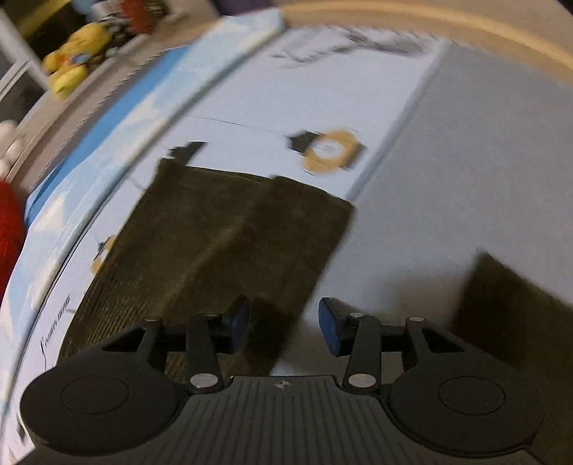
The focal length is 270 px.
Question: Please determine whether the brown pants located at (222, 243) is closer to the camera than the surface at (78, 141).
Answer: Yes

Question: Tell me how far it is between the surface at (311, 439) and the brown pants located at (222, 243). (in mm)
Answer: Approximately 173mm.

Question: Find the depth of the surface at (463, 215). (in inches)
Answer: It's about 6.0in away.

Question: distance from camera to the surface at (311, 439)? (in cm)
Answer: Close to 3.9cm.

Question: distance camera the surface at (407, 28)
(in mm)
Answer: 306mm or so.

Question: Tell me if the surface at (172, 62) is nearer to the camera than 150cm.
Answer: Yes

